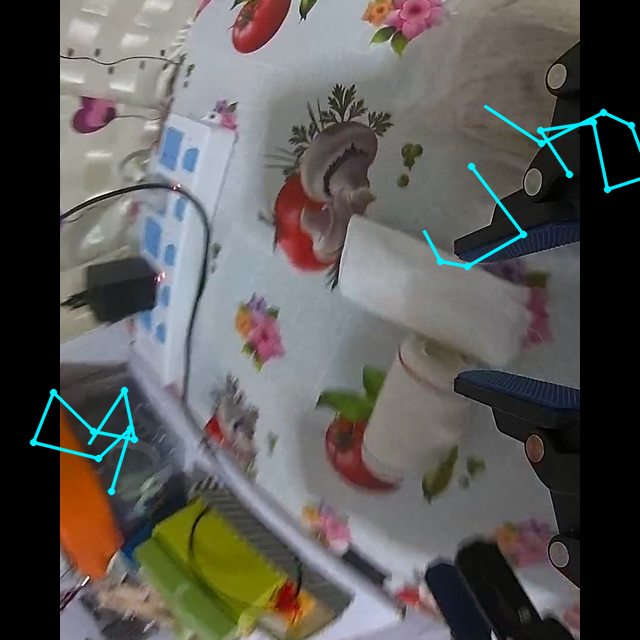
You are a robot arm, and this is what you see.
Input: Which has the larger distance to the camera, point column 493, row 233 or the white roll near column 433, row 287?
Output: The white roll near column 433, row 287.
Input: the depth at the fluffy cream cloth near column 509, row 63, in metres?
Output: Approx. 0.129 m.
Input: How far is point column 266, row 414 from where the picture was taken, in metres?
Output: Approx. 0.298 m.
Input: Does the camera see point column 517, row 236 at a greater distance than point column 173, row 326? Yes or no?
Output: No.
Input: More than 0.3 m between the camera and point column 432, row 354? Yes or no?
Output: No.
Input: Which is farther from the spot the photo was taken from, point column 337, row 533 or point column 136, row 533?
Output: Point column 136, row 533.
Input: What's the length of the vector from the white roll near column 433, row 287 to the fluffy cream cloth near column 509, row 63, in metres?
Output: Approx. 0.126 m.
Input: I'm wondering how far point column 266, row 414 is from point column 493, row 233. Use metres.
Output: Approx. 0.250 m.
